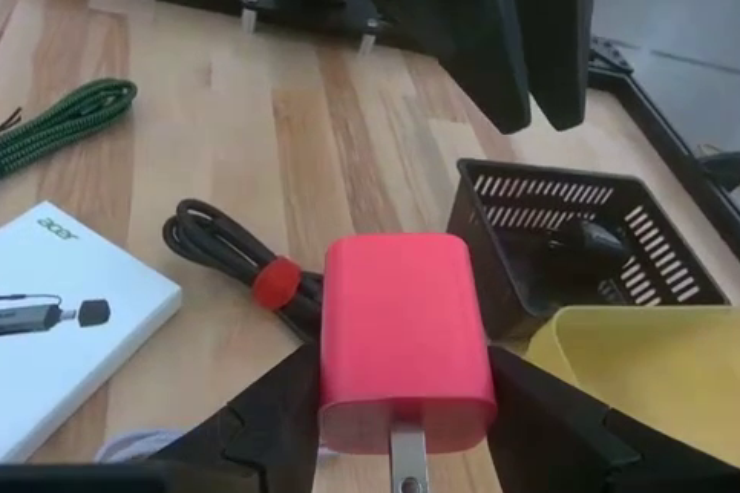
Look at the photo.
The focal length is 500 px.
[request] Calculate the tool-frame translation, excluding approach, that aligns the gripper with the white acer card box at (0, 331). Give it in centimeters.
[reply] The sideways and vertical offset from the gripper's axis to the white acer card box at (0, 331) is 15.4cm to the left and 3.5cm down.
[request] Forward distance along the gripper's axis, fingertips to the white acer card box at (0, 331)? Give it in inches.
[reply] The forward offset of the white acer card box at (0, 331) from the gripper's fingertips along the tool axis is 3.3in.
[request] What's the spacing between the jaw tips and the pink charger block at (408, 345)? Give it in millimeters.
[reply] The separation between the fingertips and the pink charger block at (408, 345) measures 19mm.
